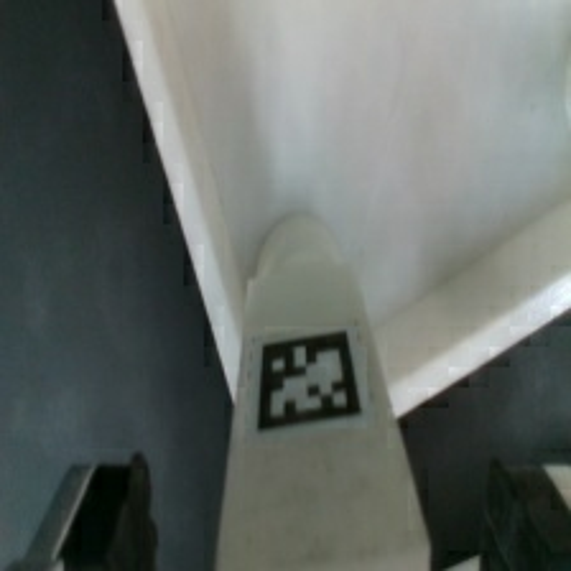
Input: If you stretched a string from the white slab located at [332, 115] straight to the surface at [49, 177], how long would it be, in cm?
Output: About 9.7 centimeters.
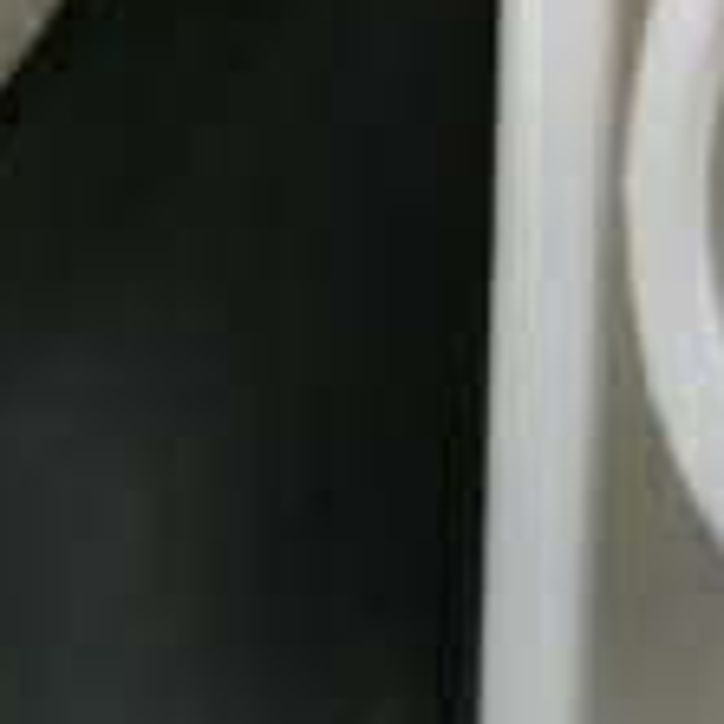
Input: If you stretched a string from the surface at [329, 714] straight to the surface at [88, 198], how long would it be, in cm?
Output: About 4.2 centimeters.
